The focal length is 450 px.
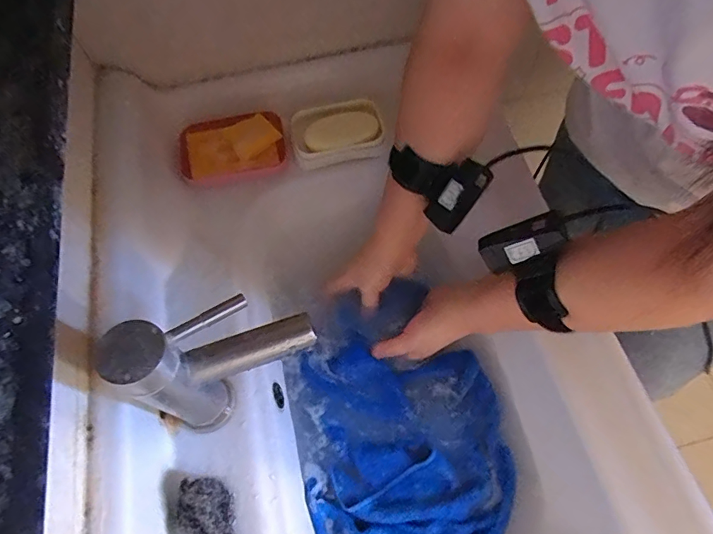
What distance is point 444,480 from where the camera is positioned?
1.489 feet

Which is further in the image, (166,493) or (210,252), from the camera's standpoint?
(210,252)

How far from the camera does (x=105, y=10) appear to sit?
469 millimetres

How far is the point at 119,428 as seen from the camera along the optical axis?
0.359m

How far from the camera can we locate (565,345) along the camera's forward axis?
0.477m

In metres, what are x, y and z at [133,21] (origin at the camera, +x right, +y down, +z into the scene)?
(-0.247, -0.273, 0.503)

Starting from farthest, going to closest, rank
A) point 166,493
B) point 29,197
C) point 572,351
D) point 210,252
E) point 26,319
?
point 210,252
point 572,351
point 166,493
point 29,197
point 26,319

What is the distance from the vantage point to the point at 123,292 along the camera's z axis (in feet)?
1.523

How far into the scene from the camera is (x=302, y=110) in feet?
1.889

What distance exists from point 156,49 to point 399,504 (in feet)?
1.893

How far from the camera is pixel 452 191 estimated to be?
0.433m

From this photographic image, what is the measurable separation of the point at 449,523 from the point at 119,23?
620 mm

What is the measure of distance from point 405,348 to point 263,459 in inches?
7.01

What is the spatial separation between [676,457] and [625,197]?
278 mm

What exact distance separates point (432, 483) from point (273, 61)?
0.543 m

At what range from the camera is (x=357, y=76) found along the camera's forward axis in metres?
0.589

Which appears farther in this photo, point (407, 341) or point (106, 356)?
point (407, 341)

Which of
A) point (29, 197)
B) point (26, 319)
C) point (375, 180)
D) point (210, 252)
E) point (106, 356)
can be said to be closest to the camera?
point (26, 319)

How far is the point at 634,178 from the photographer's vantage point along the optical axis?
0.481m

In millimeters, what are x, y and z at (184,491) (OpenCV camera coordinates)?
(-147, 192, 387)

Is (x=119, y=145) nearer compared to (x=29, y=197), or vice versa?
(x=29, y=197)

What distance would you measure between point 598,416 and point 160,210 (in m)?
0.508

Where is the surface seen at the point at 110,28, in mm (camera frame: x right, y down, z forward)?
(-264, -256, 486)
